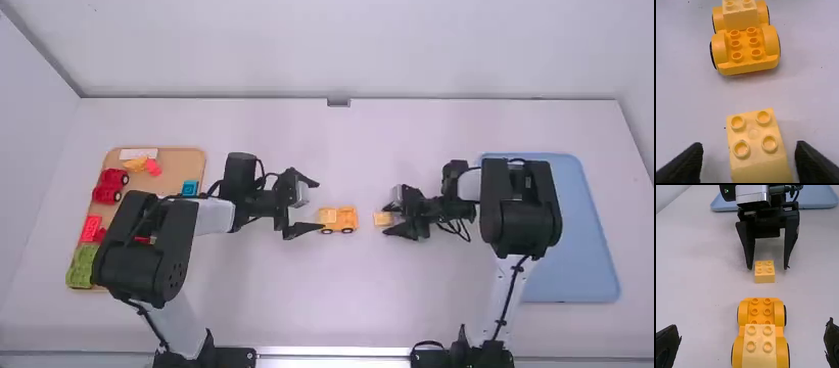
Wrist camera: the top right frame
### Please tell me whether the loose yellow block at (756, 147) or point (805, 106) is farther from the camera.
Point (805, 106).

### what depth is point (698, 26) at
8.1 inches.

### Depth ordering question: point (815, 87) in front of point (808, 154) relative to the camera?
No.

### What's the distance to point (798, 149) from the camera position?
3.5 inches.

### which one is more distant point (689, 62) or point (753, 54)
Point (689, 62).

